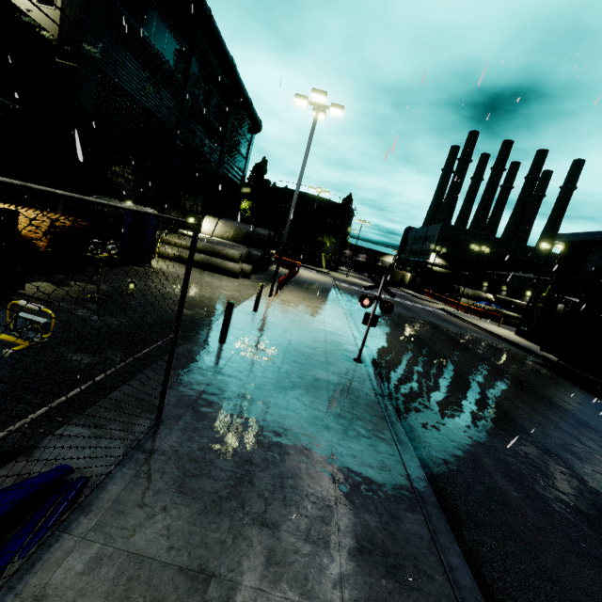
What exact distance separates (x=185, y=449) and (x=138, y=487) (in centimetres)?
79

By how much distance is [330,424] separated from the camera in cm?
574

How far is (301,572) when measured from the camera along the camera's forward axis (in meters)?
3.01

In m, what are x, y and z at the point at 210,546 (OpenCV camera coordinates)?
(-0.91, 2.46, 3.01)

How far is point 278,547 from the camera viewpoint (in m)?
3.18

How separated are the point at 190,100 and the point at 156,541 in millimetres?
23503

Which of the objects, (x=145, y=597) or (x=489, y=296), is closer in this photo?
(x=145, y=597)

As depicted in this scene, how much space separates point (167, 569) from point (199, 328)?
697cm

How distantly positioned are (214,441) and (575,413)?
45.7ft

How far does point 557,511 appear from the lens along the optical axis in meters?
5.46

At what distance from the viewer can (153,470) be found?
370cm

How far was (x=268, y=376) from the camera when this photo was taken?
700cm

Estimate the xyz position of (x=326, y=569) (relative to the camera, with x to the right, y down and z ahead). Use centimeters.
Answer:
(27, 277, 310)

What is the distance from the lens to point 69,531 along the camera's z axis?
2.80 metres

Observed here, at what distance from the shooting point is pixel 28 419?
6.93 feet

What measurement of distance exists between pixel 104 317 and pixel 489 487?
9.67 metres

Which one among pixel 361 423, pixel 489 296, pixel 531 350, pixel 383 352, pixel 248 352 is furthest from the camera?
pixel 489 296

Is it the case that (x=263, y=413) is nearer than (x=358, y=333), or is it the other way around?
(x=263, y=413)

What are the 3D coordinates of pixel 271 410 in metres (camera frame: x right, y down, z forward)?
(-0.56, 2.06, 5.67)

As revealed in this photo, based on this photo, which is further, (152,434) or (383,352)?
(383,352)

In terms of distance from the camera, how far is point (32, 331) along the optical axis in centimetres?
326

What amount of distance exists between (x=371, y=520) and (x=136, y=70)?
65.3ft

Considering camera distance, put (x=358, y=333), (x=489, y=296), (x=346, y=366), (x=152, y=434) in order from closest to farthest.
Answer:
(x=152, y=434), (x=346, y=366), (x=358, y=333), (x=489, y=296)
